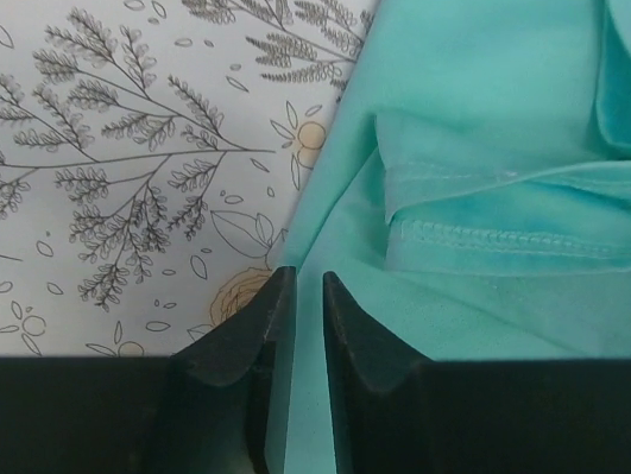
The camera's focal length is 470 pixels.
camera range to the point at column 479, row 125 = 17 centimeters
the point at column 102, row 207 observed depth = 17 centimeters
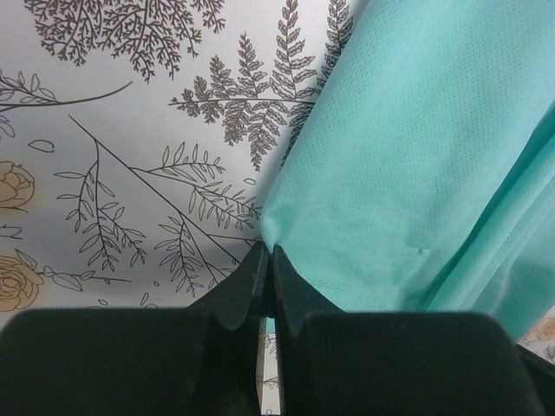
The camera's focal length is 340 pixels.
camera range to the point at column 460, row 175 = 15 centimeters
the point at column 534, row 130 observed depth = 16 centimeters
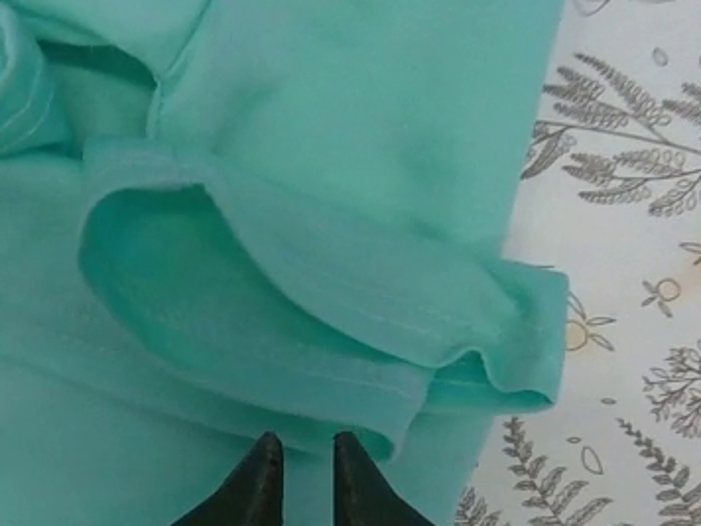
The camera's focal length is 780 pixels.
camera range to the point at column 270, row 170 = 19 centimeters
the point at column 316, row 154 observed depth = 19 centimeters
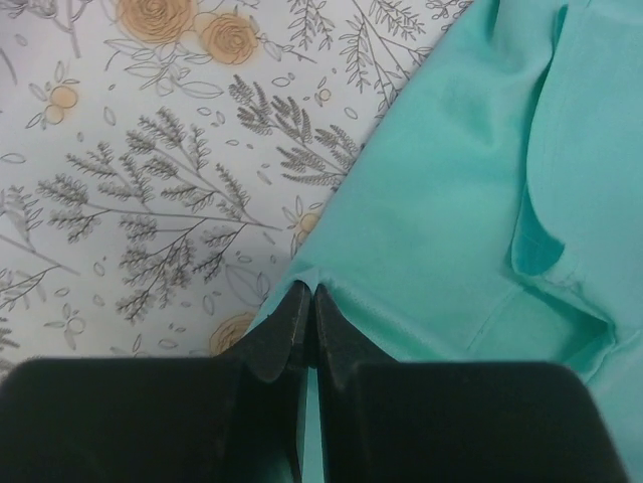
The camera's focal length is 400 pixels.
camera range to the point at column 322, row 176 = 20 centimeters
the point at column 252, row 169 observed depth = 20 centimeters
